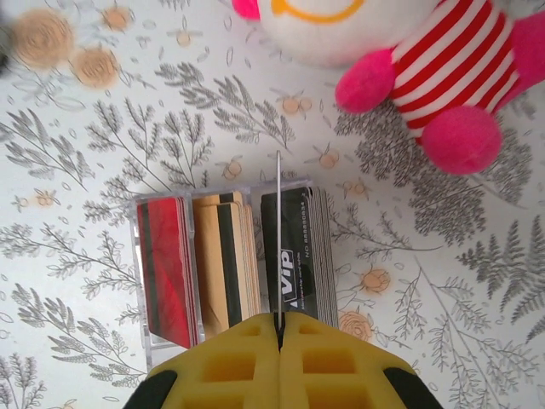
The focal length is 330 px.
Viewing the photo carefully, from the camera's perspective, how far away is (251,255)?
174 millimetres

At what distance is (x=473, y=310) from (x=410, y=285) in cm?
5.2

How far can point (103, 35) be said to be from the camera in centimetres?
23.2

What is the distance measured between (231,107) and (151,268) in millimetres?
122

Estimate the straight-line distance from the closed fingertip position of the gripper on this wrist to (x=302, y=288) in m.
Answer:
0.07

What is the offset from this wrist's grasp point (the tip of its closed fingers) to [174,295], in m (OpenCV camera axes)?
(-0.059, 0.017, 0.097)

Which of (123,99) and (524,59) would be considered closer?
(524,59)

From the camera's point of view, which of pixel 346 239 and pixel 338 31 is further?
pixel 346 239

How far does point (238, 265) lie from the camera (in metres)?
0.18

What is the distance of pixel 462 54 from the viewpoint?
0.18m

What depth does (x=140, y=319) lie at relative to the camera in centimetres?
22.9

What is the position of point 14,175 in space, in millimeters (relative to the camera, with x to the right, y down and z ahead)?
(-180, -19, 226)

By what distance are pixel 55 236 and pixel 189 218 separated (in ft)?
0.38

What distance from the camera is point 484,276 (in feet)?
0.80

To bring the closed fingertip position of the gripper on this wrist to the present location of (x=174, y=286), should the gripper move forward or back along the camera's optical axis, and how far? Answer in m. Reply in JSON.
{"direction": "forward", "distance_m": 0.097}

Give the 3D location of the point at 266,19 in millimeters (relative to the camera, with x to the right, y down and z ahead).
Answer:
(-5, -110, 196)

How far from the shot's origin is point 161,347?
8.96 inches

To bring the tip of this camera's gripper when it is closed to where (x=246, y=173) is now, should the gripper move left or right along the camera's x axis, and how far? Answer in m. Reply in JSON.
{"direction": "left", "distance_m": 0.021}

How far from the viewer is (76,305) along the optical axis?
227 millimetres

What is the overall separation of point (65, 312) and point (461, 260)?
0.934 feet

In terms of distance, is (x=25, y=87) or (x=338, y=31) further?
(x=25, y=87)

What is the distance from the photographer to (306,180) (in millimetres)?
234

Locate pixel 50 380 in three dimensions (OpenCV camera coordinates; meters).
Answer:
(-0.153, 0.120, 0.225)

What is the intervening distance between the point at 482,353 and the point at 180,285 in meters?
0.22

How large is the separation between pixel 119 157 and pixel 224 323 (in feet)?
0.44
